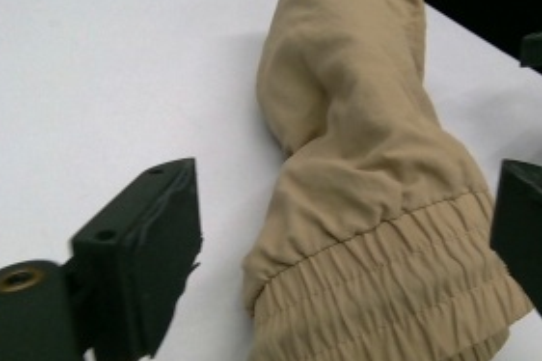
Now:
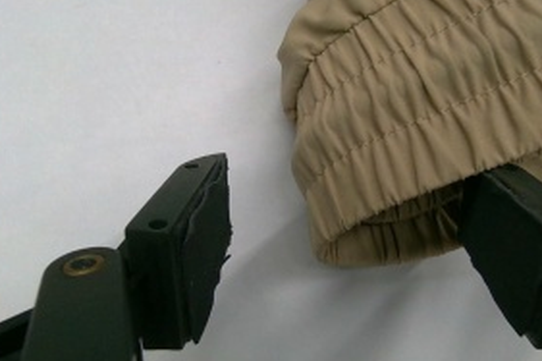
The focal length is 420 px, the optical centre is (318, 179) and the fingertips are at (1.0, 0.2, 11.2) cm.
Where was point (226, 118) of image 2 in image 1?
[198, 305]
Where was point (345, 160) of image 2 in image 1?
out of view
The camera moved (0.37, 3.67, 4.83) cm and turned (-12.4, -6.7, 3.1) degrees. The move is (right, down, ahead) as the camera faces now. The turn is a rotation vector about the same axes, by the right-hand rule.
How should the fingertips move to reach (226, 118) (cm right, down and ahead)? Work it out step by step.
Match in image 1: (198, 305)
Lens distortion: small
With the camera's turn undone = (198, 305) rotated by (12.4, 6.7, -3.1) degrees = (258, 213)
Disparity in y = 213 - 118 = 95 px
Pixels from centre = 213 - 179 = 34 px
Depth = (focal length * move down - pixels from centre * move ahead) / disparity = (420 * 3.67 - 34 * 4.83) / 95 = (1541.4 - 164.22) / 95 = 1377.18 / 95 = 14.5 cm
Right of the camera = (x - centre x) * depth / focal length = (226 - 318) * 14.5 / 420 = -3.2 cm
Down from the camera = (y - centre y) * depth / focal length = (118 - 179) * 14.5 / 420 = -2.1 cm
Offset = (right, down, depth) - fingertips = (-3.2, -2.1, 14.5) - (1.0, 0.2, 11.2) = (-4.2, -2.3, 3.3) cm
Between the fingers? no
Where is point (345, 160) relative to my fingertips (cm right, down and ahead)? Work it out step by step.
Match in image 1: out of view, so can't triangulate
Depth ~ 8.8 cm
Right of the camera = (x - centre x) * depth / focal length = (345 - 318) * 8.8 / 420 = 0.6 cm
Down from the camera = (y - centre y) * depth / focal length = (160 - 179) * 8.8 / 420 = -0.4 cm
Offset = (right, down, depth) - fingertips = (0.6, -0.4, 8.8) - (1.0, 0.2, 11.2) = (-0.4, -0.6, -2.4) cm
Between the fingers? maybe
